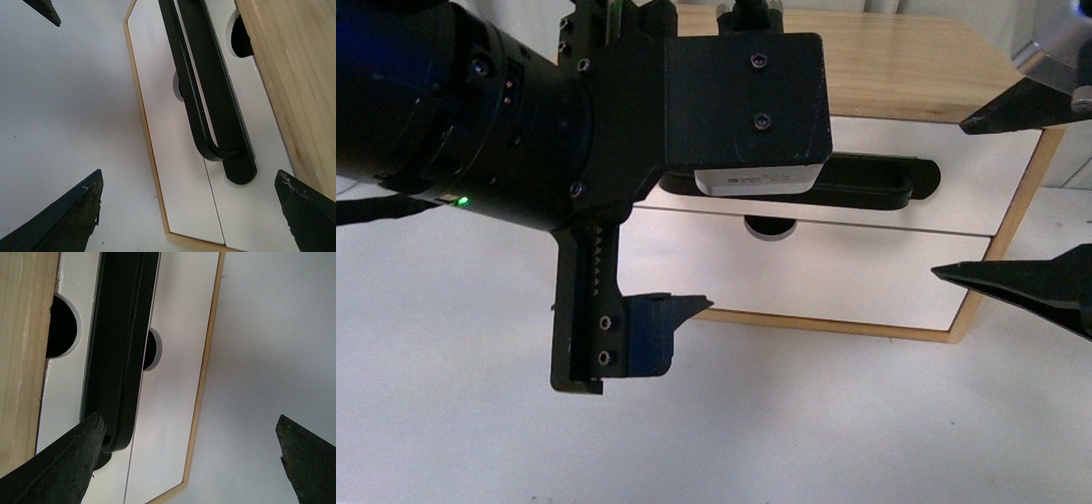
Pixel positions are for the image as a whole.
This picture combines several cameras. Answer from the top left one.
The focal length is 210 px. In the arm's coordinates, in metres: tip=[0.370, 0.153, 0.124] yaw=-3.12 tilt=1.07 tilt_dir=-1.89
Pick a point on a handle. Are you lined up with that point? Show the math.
Handle: at (210, 89)
Going straight down, the gripper lands at: (90, 205)
Error right in the image ≈ 0.040 m
Error up in the image ≈ 0.076 m
Image right, in the arm's axes = (cos(yaw), sin(yaw)) = (cos(-3.12), sin(-3.12)) = (-1.000, -0.022)
Image up, in the arm's axes = (-sin(yaw), cos(yaw)) = (0.022, -1.000)
Move = error right · image right + error up · image up = 0.040 · (-1.000, -0.022) + 0.076 · (0.022, -1.000) = (-0.038, -0.077) m
Target = tip + move = (0.370, 0.153) + (-0.038, -0.077) = (0.332, 0.076) m
Length of the move = √((-0.038)² + (-0.077)²) = 0.086 m
Lined up (within 0.02 m)? 0.086 ≥ 0.02, so no
